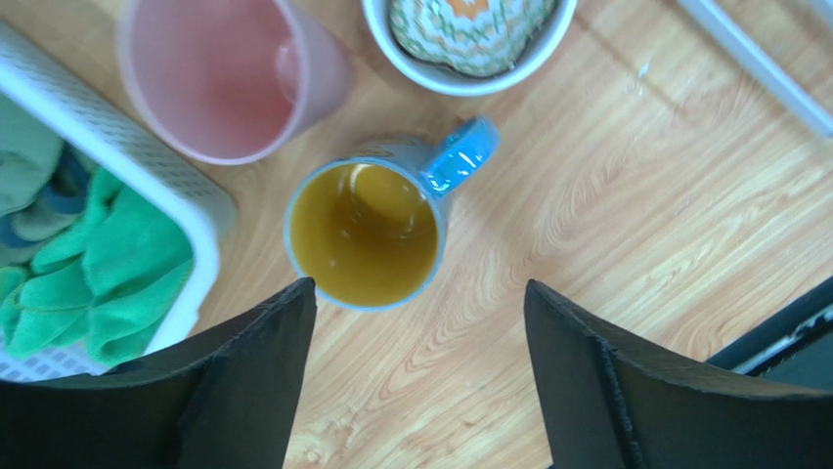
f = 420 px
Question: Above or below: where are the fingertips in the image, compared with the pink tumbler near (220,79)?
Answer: Below

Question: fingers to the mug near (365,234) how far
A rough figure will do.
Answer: About 19cm

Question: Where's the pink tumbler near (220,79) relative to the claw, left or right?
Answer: Left

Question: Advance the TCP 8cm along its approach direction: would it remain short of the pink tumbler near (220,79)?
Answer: Yes

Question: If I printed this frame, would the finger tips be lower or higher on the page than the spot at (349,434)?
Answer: Higher

